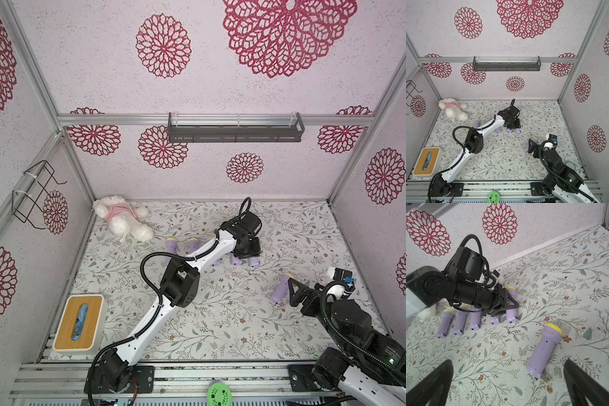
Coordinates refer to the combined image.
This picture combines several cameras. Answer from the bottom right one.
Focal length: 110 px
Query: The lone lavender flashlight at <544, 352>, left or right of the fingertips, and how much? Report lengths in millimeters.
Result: 82 mm to the right.
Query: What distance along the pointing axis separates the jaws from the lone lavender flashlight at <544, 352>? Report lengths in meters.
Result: 0.126 m.
